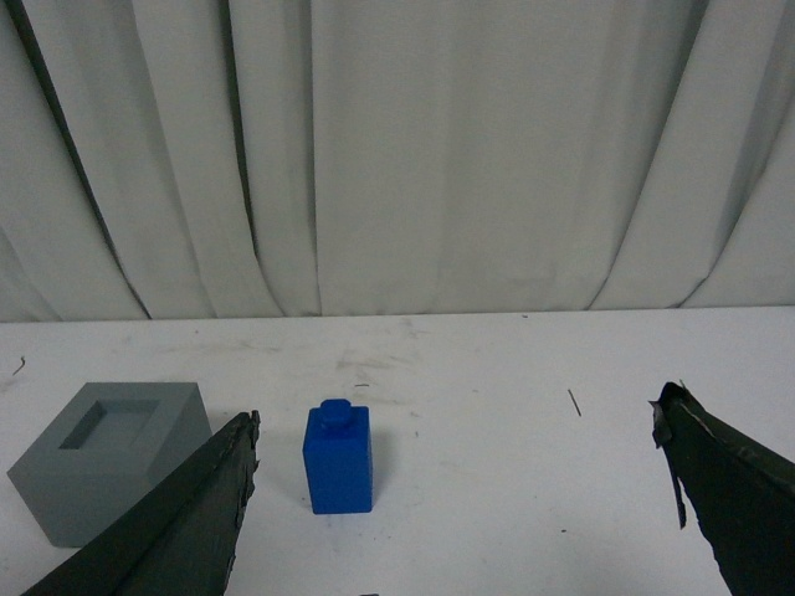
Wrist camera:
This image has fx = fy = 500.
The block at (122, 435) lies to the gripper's left.
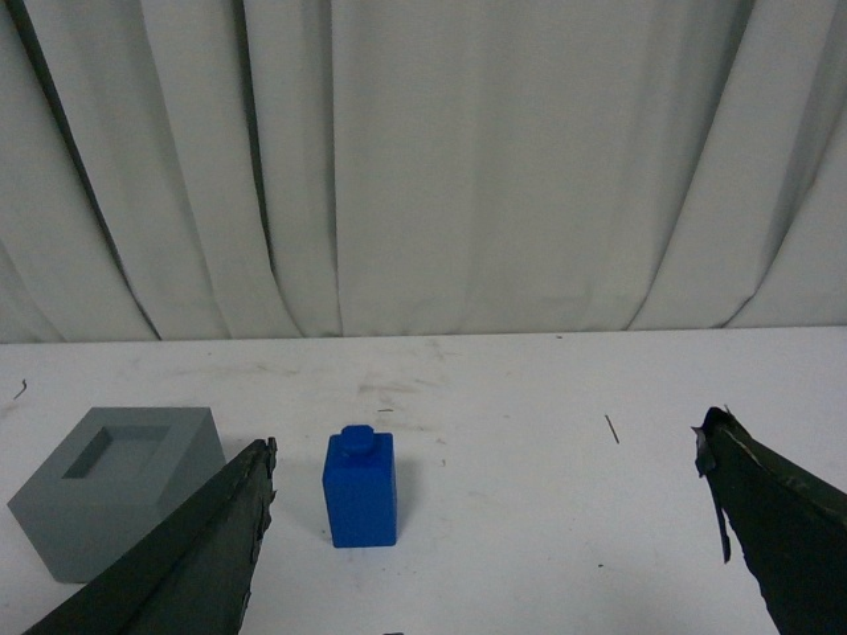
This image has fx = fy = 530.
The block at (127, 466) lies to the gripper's left.
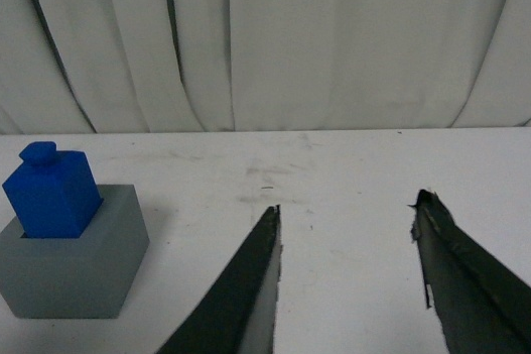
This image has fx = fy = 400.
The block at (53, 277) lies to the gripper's left.
